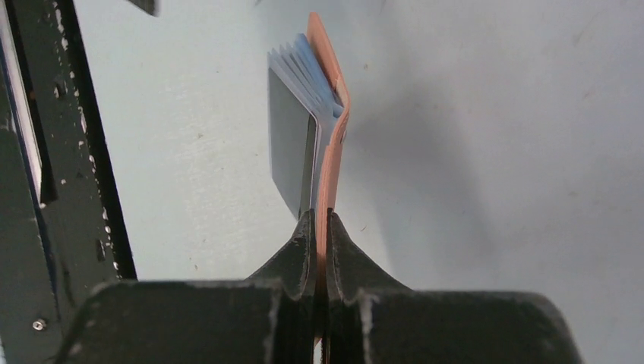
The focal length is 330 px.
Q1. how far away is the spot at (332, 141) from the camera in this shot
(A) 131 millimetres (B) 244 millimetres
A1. A

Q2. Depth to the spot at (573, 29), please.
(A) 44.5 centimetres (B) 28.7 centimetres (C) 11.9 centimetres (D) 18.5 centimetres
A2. B

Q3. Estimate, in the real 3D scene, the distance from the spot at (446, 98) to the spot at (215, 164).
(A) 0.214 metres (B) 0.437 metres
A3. A

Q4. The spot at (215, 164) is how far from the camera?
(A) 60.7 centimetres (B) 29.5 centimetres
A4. B

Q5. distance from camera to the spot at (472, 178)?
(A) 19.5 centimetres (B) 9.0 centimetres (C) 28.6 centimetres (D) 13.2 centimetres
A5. C

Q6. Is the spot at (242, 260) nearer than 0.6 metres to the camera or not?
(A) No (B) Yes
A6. B

